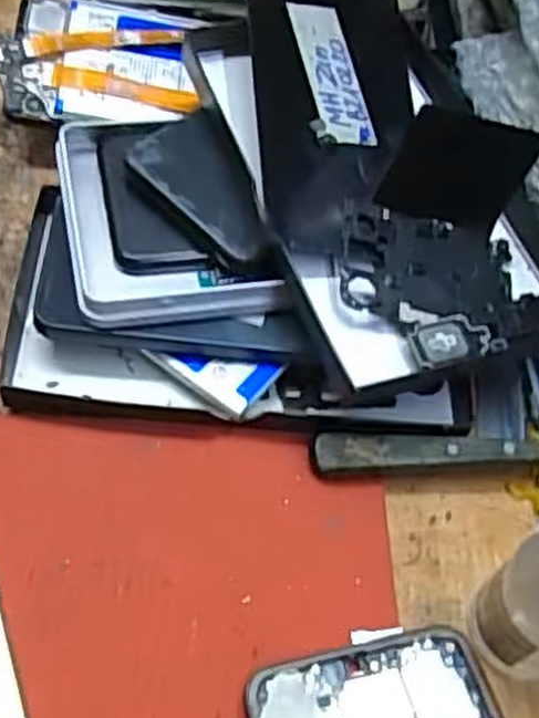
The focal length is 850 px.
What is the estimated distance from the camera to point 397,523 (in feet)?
1.066

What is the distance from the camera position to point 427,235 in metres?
0.332

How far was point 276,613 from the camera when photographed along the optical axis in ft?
0.976

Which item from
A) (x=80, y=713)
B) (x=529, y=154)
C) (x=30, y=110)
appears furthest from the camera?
(x=30, y=110)

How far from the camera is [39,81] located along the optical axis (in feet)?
1.222

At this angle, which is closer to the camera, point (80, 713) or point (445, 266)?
point (80, 713)

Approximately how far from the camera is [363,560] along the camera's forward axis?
31.0cm

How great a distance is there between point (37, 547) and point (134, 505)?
3.7 centimetres

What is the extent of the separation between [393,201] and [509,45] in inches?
3.19

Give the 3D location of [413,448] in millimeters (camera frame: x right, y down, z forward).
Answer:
(52, 33, 321)

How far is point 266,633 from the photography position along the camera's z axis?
0.963 ft

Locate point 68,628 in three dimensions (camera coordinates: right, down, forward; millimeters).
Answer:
(-69, 91, 286)

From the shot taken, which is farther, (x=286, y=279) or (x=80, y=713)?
(x=286, y=279)

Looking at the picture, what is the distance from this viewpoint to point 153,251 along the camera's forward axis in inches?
13.08

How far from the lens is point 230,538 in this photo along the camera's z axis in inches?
12.13

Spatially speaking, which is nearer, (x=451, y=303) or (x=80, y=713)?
(x=80, y=713)

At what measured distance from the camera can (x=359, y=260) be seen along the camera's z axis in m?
0.321

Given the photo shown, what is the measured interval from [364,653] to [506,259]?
158mm

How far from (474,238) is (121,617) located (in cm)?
19.1

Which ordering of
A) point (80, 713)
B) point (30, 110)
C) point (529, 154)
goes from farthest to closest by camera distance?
point (30, 110) → point (529, 154) → point (80, 713)

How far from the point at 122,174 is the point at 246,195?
0.052 metres

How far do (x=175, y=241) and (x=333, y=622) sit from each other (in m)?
0.153

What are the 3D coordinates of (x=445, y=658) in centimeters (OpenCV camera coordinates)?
(5.6, 9.7, 28.7)
